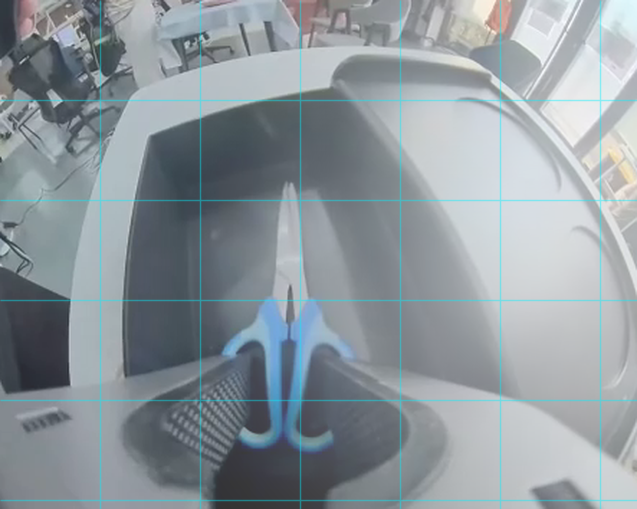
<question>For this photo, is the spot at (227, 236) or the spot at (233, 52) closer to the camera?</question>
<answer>the spot at (227, 236)</answer>
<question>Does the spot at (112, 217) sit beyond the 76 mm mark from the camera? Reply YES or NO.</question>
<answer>YES</answer>
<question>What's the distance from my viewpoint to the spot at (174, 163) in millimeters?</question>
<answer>148 mm</answer>
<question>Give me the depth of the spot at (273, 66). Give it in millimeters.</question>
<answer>253 mm</answer>
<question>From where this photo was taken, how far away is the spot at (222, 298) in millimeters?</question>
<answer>141 mm</answer>
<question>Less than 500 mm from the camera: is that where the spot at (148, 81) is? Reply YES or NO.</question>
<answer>NO</answer>
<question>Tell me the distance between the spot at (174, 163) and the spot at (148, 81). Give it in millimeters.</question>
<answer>1915 mm</answer>
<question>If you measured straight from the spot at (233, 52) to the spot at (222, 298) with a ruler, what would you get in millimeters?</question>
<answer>2983 mm</answer>
